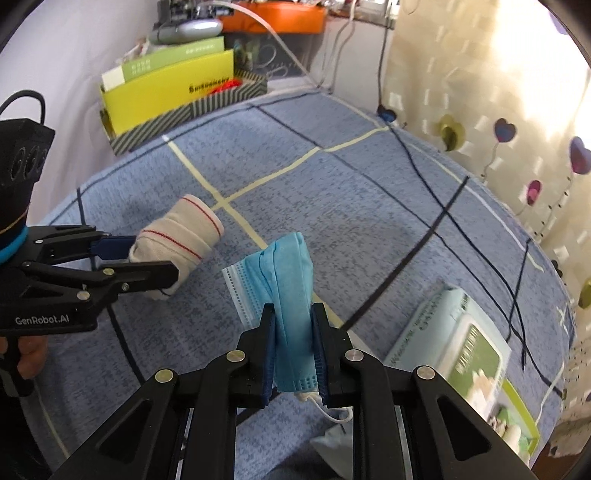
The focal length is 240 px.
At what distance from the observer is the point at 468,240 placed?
0.248 meters

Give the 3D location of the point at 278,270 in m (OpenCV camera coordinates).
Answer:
(-0.008, 0.015, 0.114)

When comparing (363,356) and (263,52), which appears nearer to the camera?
(363,356)

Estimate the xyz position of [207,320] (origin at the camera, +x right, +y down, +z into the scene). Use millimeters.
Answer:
(-69, 63, 167)

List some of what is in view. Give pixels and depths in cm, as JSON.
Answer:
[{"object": "face mask", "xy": [281, 281], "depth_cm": 11.2}]

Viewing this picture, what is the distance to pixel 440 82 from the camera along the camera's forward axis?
0.884 ft

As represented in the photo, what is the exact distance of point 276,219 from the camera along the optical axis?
0.747 feet

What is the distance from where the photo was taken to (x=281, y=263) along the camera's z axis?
116 millimetres

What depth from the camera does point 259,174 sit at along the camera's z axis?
0.858ft

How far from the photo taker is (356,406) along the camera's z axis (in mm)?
61

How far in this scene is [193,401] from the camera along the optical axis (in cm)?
5.8

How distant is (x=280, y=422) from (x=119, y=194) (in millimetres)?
295

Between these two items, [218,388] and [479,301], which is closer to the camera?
[218,388]

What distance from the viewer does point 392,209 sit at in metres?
0.252

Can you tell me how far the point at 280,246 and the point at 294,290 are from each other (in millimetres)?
25

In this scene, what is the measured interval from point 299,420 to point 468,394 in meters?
0.117

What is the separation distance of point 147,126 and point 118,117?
8.7cm

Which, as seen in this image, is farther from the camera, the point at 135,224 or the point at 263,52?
the point at 263,52
